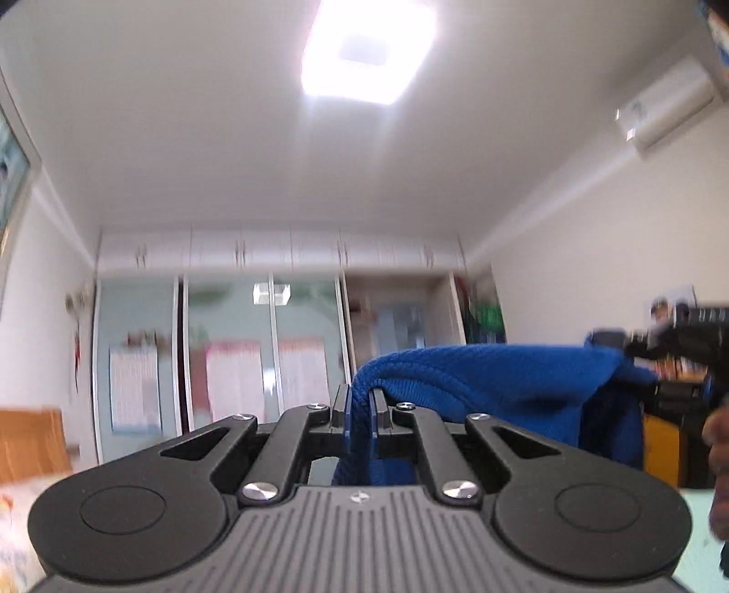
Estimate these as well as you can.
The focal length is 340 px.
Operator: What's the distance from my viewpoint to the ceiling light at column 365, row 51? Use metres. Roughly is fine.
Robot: 1.2 metres
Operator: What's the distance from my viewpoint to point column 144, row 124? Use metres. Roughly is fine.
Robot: 1.5 metres
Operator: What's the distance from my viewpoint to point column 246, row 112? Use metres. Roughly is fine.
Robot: 1.6 metres
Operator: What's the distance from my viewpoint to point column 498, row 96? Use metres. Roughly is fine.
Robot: 1.6 metres
